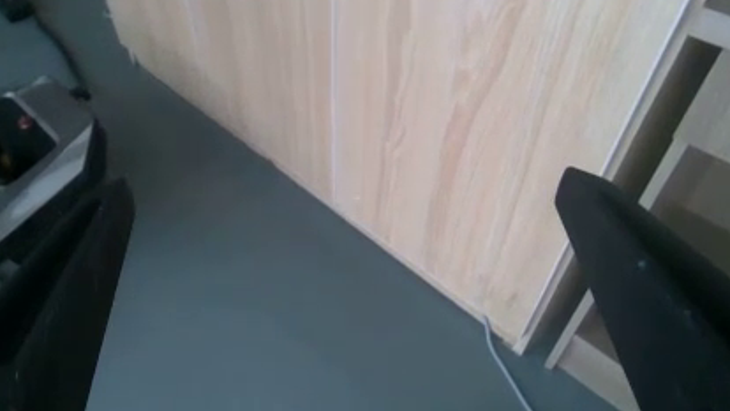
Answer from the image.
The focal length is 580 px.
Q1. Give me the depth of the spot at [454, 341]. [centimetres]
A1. 107.4 centimetres

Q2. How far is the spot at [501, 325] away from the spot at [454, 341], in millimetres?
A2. 92 millimetres

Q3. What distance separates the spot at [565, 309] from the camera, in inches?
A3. 39.3 inches

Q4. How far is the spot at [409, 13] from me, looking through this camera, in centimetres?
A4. 76.7 centimetres

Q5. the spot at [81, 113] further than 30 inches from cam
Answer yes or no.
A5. yes

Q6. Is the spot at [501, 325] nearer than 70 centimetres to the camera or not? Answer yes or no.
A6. no

